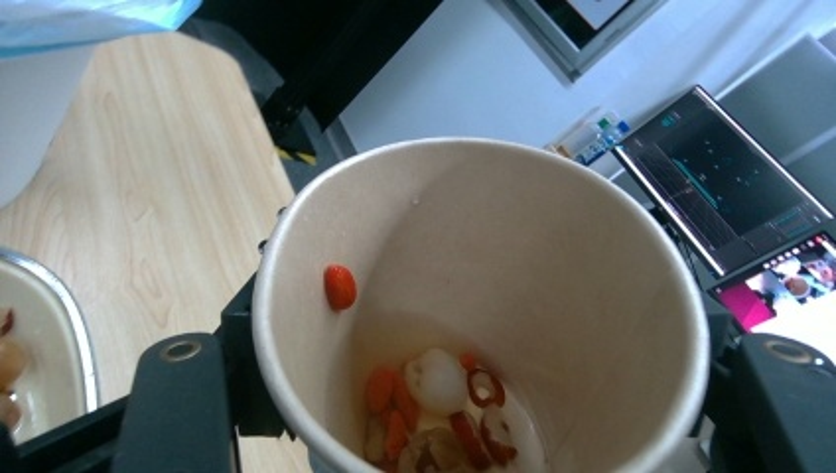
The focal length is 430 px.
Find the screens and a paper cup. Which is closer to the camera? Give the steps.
Screens: at (732, 188), depth ≈ 145.8 cm
Paper cup: at (553, 245), depth ≈ 10.3 cm
Depths: 10.3 < 145.8
Closer: paper cup
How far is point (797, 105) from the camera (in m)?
1.565
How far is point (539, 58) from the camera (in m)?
1.403
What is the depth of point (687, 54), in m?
1.287
